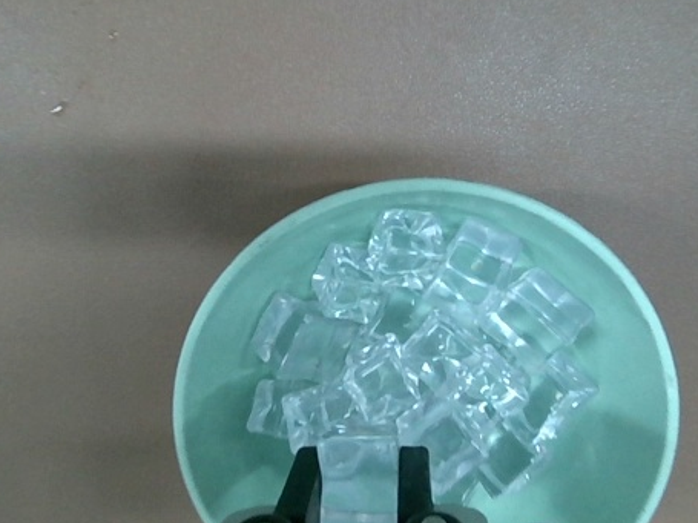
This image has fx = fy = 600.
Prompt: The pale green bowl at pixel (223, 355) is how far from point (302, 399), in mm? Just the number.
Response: 27

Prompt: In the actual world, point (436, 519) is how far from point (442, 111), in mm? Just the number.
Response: 125

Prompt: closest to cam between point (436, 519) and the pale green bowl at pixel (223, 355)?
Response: point (436, 519)

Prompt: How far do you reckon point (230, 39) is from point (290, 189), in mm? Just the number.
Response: 51

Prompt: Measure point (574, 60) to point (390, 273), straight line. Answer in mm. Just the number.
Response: 90

